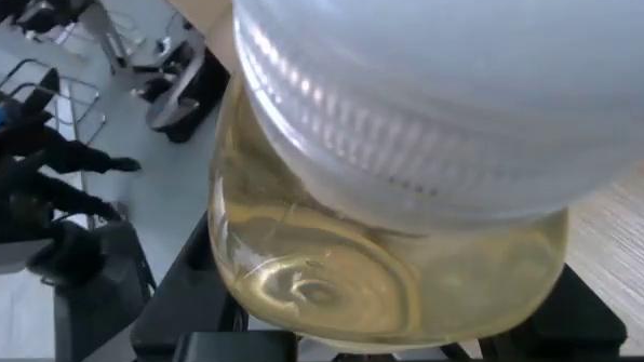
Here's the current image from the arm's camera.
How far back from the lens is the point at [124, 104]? 9.5 feet
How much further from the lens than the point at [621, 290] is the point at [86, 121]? 9.3 feet
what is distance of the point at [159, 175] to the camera 7.1 feet
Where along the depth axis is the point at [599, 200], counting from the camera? 1.1 feet
